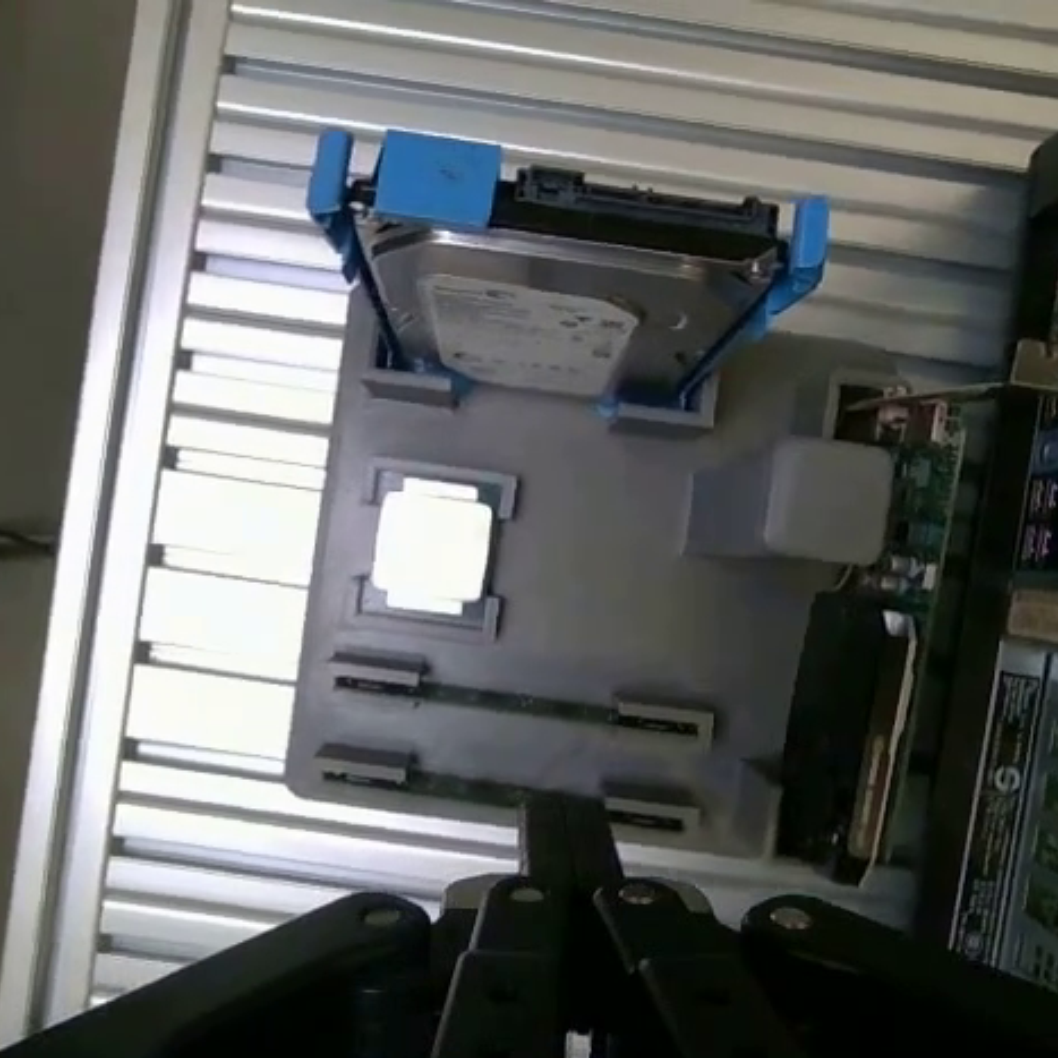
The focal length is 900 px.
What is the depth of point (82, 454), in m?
0.359
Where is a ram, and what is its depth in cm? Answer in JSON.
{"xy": [519, 710], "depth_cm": 35.0}
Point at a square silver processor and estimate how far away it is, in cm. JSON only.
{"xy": [433, 547], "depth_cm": 33.8}
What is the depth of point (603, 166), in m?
0.361
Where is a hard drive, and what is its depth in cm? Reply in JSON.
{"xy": [553, 318], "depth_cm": 25.1}
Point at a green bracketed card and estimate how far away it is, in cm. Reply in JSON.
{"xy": [857, 726], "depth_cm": 28.4}
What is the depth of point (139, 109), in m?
0.357
